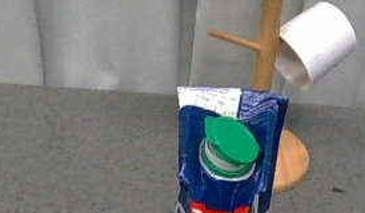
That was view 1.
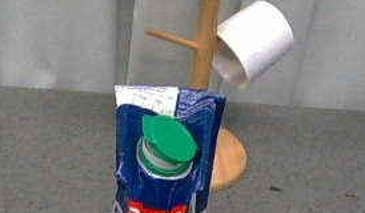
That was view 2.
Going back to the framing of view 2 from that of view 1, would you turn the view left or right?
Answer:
Right
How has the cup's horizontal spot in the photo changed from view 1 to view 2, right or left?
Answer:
Left
